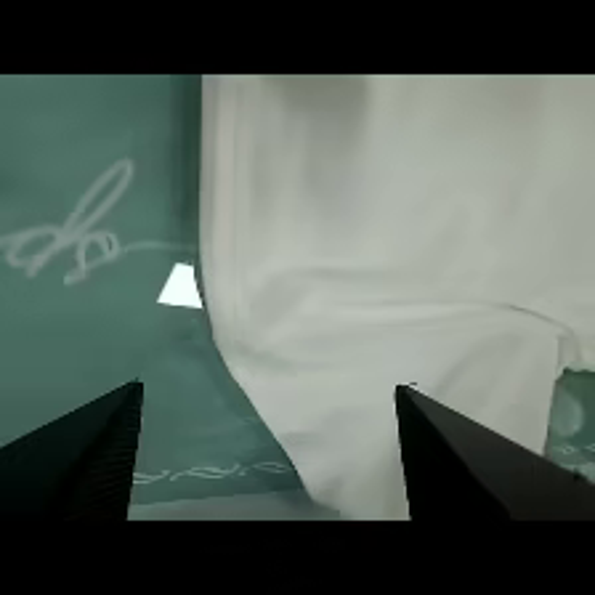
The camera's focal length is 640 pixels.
> i need the depth for the point at (460, 317)
A: 29.6 cm B: 16.8 cm C: 9.6 cm D: 51.9 cm
A
> Determine the additional camera distance of the point at (495, 219) over the point at (314, 96).
A: 7.1 cm B: 13.6 cm
A
> Measure the point at (317, 115) to the point at (54, 219), straight line.
A: 8.6 cm B: 1.8 cm C: 18.7 cm D: 3.9 cm
A
> Less than 50 cm from the camera: is that where the point at (317, 115) is?
A: Yes B: No
A
> Report the depth value at the point at (479, 227).
A: 14.6 cm B: 8.1 cm C: 47.7 cm D: 26.4 cm
D
> How much distance separates the camera from the point at (62, 357)?
A: 21.6 cm B: 89.7 cm C: 44.1 cm
A
> Quick one: depth of the point at (54, 219)?
A: 31.2 cm B: 18.5 cm
B
